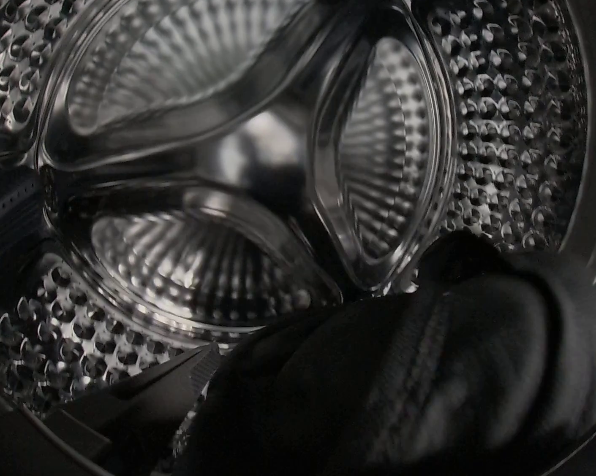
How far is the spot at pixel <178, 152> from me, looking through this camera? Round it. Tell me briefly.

The spot at pixel <178, 152> sits 18 centimetres from the camera.

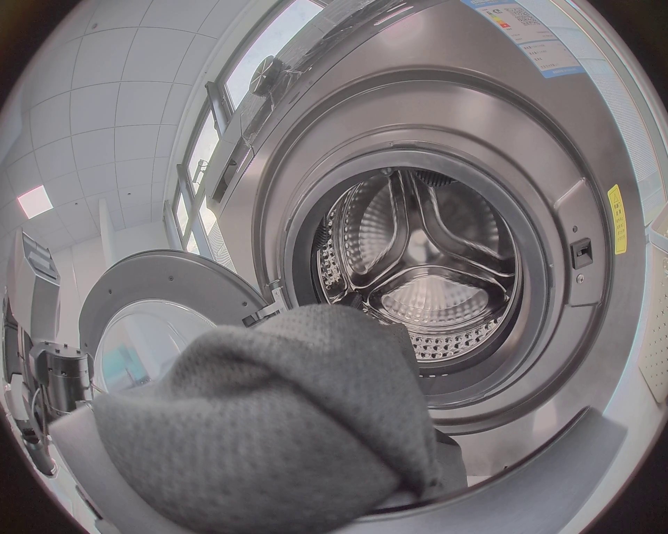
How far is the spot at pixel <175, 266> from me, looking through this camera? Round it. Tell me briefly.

The spot at pixel <175, 266> sits 23 centimetres from the camera.

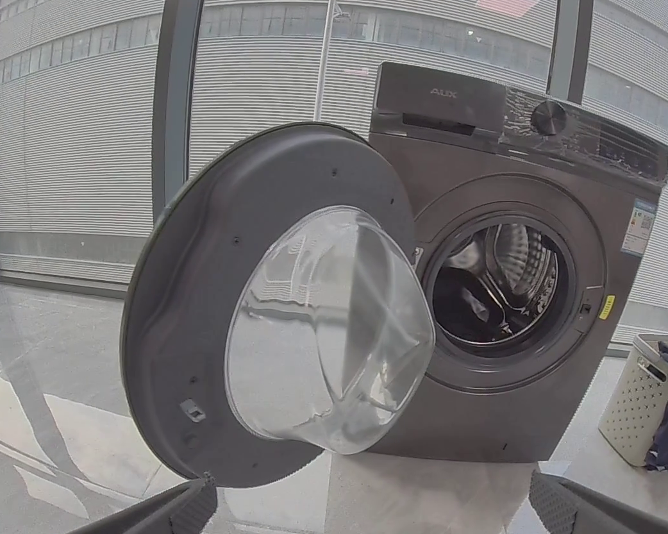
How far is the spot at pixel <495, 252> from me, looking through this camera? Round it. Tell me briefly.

The spot at pixel <495, 252> sits 82 centimetres from the camera.

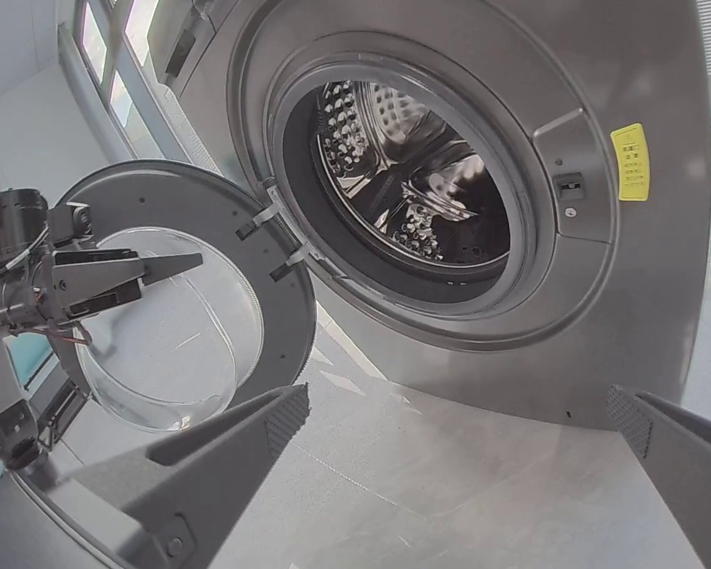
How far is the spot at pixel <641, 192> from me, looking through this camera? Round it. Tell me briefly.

The spot at pixel <641, 192> sits 14 centimetres from the camera.

